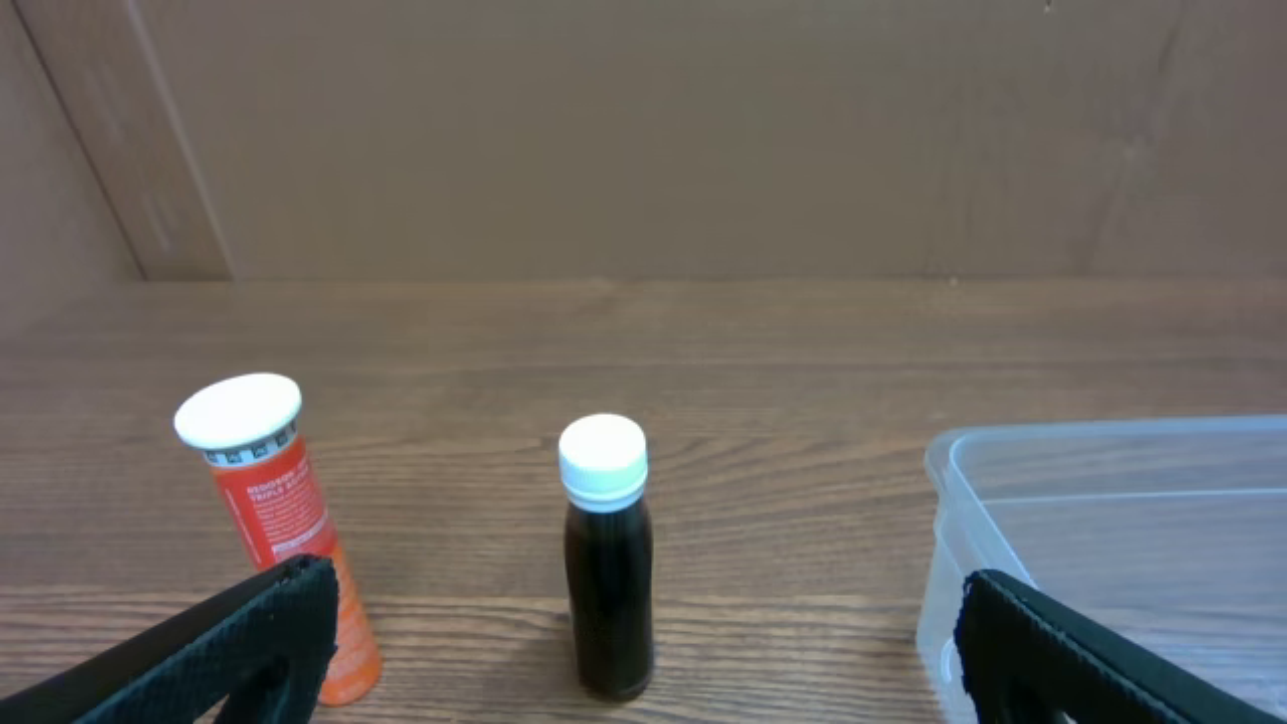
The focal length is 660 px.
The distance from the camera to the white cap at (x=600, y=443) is 21.7 centimetres.
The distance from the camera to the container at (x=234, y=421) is 19.4 centimetres.
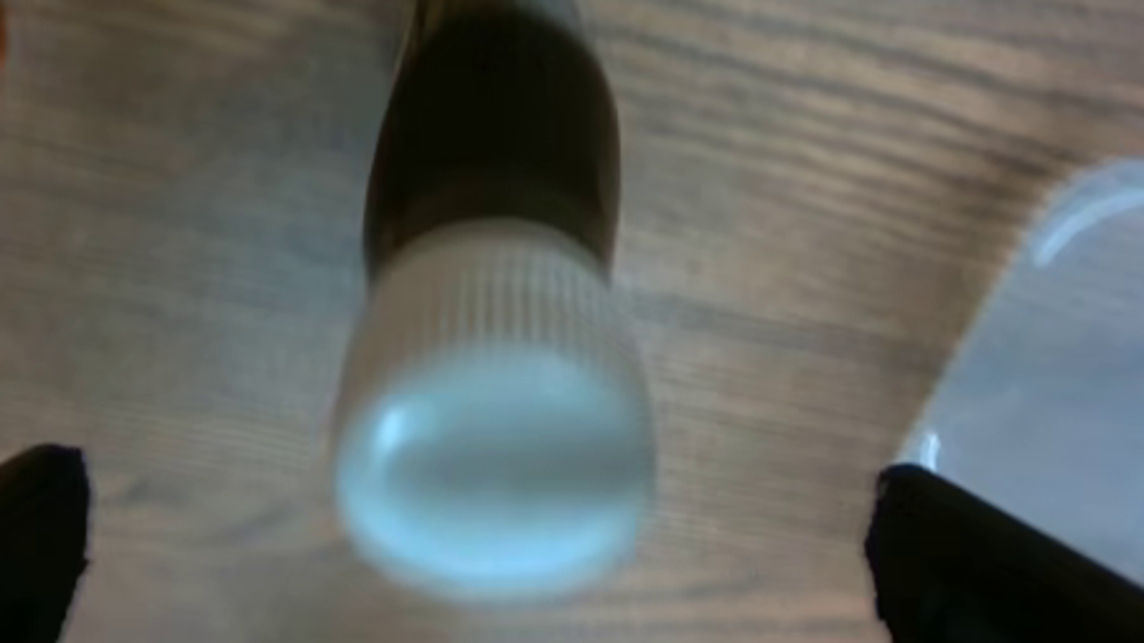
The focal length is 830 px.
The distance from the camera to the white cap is 6.8 centimetres.
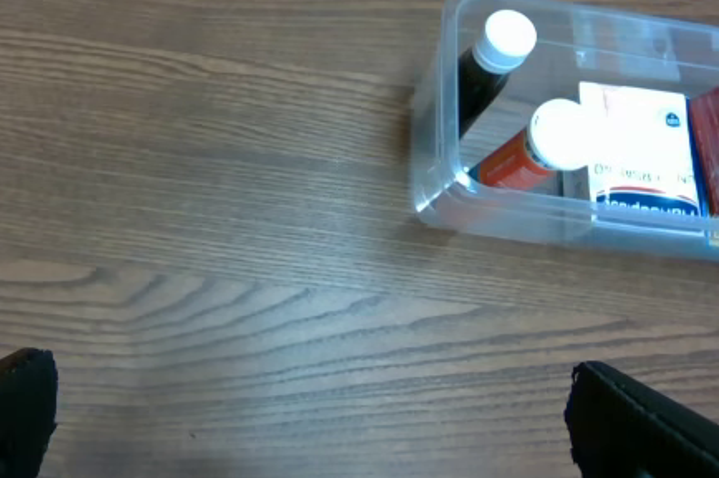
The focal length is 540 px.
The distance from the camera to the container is 35.3 centimetres.
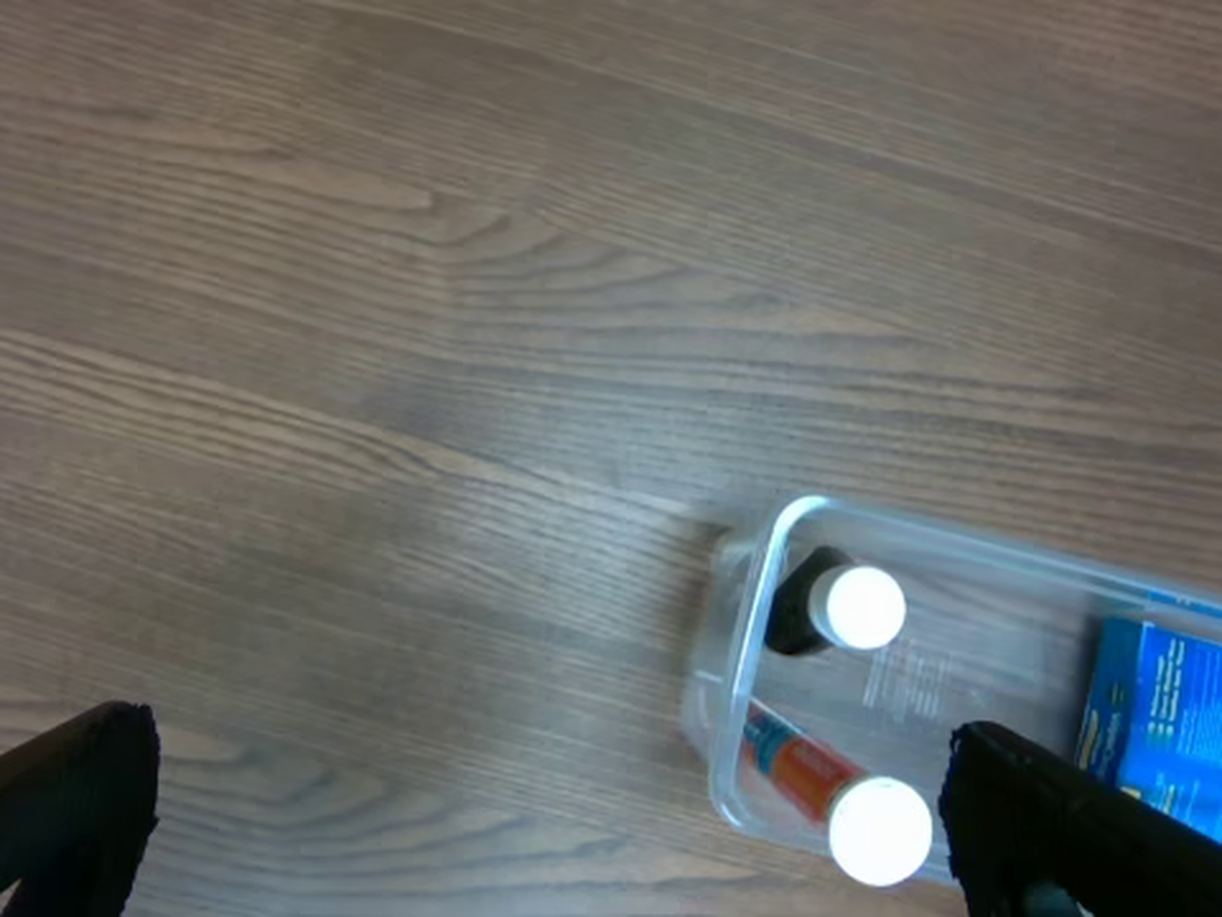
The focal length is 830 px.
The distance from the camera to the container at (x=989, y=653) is 42.2 centimetres.
